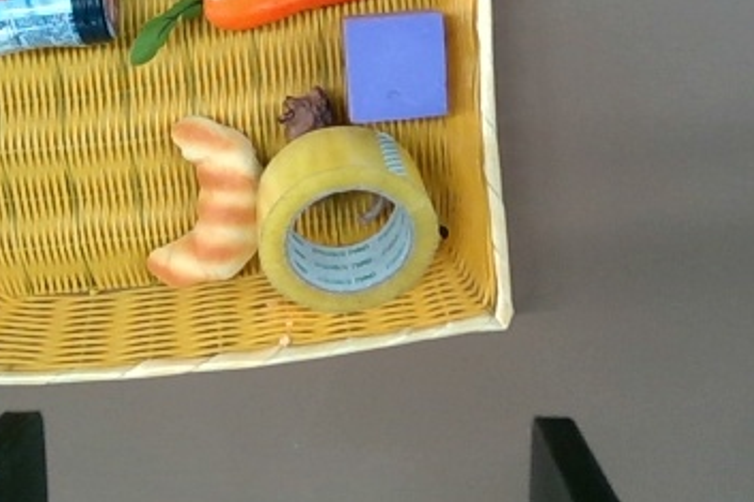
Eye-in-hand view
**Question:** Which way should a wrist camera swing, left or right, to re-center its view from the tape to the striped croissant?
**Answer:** left

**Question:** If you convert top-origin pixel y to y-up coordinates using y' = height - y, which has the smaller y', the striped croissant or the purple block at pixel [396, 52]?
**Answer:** the striped croissant

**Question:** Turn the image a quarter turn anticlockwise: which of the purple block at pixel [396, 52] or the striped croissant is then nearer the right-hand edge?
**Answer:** the striped croissant

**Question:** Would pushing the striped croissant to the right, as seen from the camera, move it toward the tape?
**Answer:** yes

